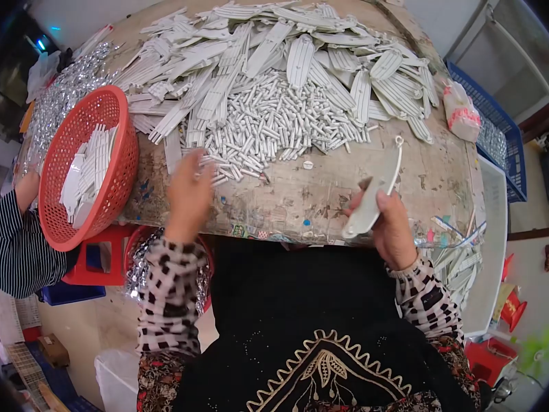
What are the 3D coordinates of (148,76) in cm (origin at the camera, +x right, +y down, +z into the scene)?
(-35.4, -36.3, 42.9)

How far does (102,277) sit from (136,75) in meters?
0.915

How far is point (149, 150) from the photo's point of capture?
435 millimetres

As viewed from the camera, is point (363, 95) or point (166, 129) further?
point (363, 95)

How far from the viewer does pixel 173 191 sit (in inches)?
11.61

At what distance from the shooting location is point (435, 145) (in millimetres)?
389

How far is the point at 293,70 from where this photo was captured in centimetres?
37.5

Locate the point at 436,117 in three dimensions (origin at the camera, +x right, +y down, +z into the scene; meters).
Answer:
(0.443, -0.246, 0.411)

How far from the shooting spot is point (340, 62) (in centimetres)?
38.1

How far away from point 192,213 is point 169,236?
0.160 ft

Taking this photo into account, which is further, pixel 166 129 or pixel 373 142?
pixel 373 142

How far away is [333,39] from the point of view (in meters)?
0.352

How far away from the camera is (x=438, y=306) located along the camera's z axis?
0.237m

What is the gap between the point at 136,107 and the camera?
1.280 ft

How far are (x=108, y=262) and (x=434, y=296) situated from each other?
1757mm

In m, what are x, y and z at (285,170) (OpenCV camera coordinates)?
(0.021, -0.067, 0.394)

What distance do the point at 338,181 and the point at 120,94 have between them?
19.31 inches

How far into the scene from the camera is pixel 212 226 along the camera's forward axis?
1.269ft

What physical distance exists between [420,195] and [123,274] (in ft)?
4.077

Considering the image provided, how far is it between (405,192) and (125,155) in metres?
0.557
